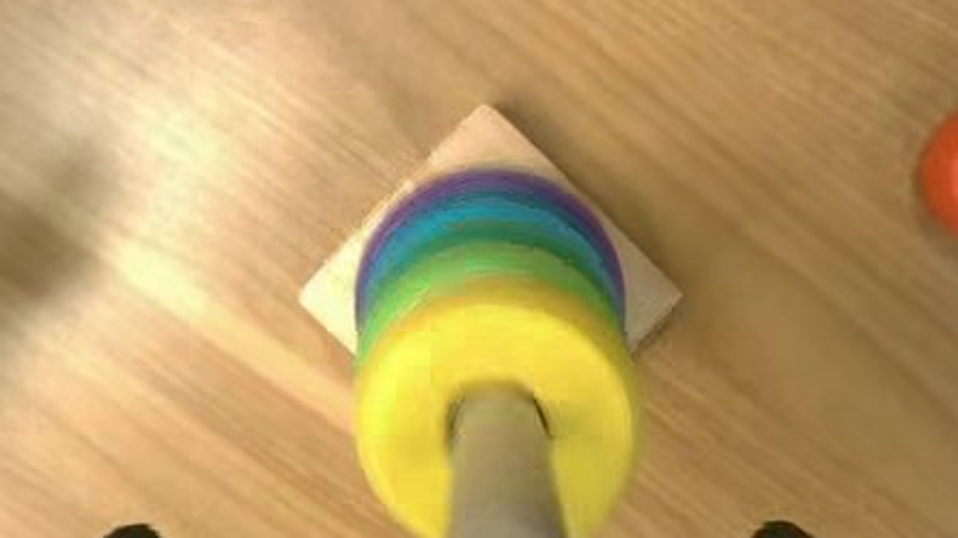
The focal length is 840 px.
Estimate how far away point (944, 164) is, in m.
0.247
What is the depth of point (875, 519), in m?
0.279
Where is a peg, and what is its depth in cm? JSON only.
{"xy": [504, 530], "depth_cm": 9.2}
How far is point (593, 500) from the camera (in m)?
0.139
